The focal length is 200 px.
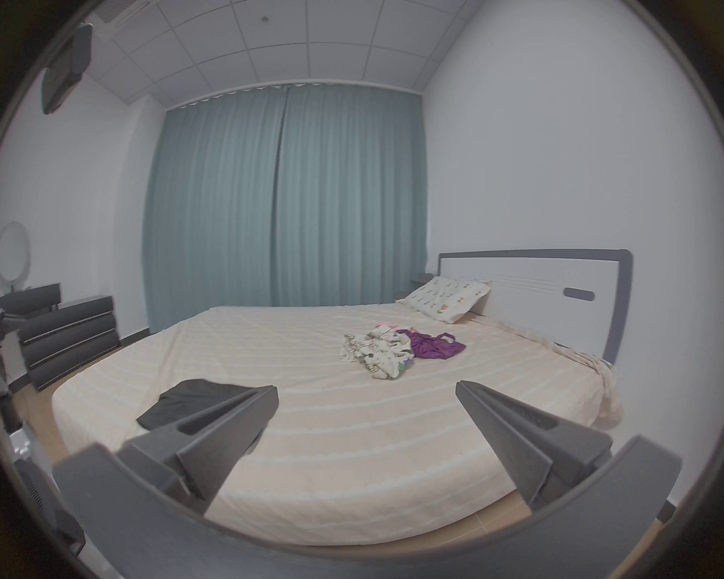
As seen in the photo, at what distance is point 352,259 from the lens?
75.67 inches

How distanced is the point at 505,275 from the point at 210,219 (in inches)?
101.02

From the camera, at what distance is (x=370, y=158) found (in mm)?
1807

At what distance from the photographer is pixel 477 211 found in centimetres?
124.8

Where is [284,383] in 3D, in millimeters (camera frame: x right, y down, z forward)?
(-236, 286, 539)

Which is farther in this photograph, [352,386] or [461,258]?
[461,258]

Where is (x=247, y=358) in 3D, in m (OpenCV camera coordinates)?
(-0.444, 0.265, 0.673)

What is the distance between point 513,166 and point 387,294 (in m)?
1.568

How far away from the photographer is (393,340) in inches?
29.44

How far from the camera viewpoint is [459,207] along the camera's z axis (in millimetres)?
1453

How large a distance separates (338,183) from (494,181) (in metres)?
1.387

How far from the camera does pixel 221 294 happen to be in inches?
69.15

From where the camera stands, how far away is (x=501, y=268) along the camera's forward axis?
1.033 m

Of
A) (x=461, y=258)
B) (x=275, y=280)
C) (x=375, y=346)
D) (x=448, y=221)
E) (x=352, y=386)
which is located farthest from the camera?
(x=275, y=280)

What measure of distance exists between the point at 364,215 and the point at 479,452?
1.937 meters

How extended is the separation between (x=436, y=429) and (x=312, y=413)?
0.297 metres

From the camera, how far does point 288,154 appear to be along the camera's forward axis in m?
1.676

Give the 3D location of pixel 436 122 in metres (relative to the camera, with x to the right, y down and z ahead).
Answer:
(0.794, -1.768, 1.590)

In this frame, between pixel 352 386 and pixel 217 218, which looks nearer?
pixel 352 386

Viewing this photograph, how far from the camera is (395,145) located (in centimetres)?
182.8

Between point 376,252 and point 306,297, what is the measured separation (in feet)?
2.739

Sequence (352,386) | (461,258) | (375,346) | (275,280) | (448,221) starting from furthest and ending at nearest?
(275,280)
(448,221)
(461,258)
(375,346)
(352,386)

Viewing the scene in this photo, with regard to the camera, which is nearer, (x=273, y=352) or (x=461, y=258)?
(x=273, y=352)
